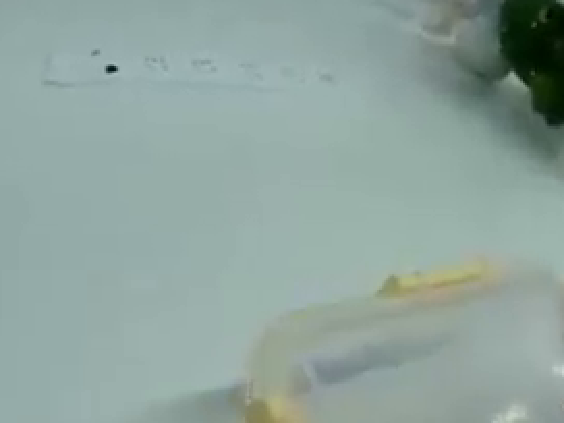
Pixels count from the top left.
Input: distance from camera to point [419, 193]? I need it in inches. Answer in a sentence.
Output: Its depth is about 13.1 inches.
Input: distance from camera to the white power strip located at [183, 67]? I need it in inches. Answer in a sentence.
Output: Its depth is about 13.6 inches.
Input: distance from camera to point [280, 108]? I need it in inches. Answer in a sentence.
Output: Its depth is about 13.6 inches.
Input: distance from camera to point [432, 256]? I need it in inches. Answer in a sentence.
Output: Its depth is about 11.2 inches.
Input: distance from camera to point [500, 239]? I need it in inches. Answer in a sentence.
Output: Its depth is about 13.1 inches.
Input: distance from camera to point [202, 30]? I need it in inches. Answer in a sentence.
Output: Its depth is about 16.0 inches.
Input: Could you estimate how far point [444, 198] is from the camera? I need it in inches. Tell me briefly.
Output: Around 13.4 inches.
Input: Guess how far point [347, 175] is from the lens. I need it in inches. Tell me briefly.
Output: Close to 12.3 inches.
